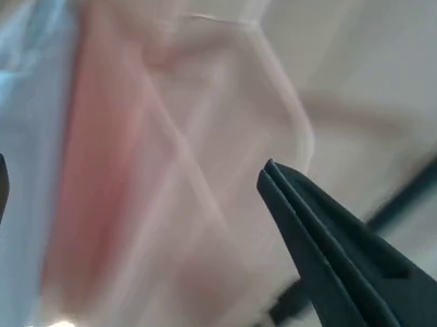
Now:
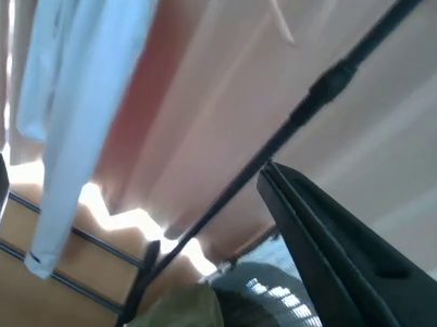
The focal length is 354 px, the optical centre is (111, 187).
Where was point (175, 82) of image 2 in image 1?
[146, 248]
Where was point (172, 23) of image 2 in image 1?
[137, 198]
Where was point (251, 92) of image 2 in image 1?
[227, 263]
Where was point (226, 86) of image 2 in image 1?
[200, 256]
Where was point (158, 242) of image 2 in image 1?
out of view
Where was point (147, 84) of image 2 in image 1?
[116, 247]
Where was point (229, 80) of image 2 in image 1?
[203, 252]
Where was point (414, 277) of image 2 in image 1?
on the gripper
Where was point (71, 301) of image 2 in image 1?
out of view
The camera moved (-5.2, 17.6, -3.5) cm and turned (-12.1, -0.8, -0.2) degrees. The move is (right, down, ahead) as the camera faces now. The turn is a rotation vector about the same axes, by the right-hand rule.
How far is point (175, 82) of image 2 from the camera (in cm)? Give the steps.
Same point in image 1: (146, 248)
Lens distortion: small
Without the rotation = (146, 248) rotated by (12.1, 0.8, 0.2) degrees = (150, 173)
Disparity in y = 173 - 82 = 91 px
Pixels from centre = 173 - 187 = -14 px
Depth = (focal length × move down - pixels from centre × move ahead) / disparity = (354 × 17.6 - (-14) × (-3.5)) / 91 = (6230.4 - 49) / 91 = 6181.4 / 91 = 67.9 cm
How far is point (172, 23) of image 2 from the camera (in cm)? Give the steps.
Same point in image 1: (137, 198)
Lens distortion: small
Without the rotation = (137, 198) rotated by (12.1, 0.8, 0.2) degrees = (143, 123)
Disparity in y = 123 - 23 = 100 px
Pixels from centre = 123 - 187 = -64 px
Depth = (focal length × move down - pixels from centre × move ahead) / disparity = (354 × 17.6 - (-64) × (-3.5)) / 100 = (6230.4 - 224) / 100 = 6006.4 / 100 = 60.1 cm
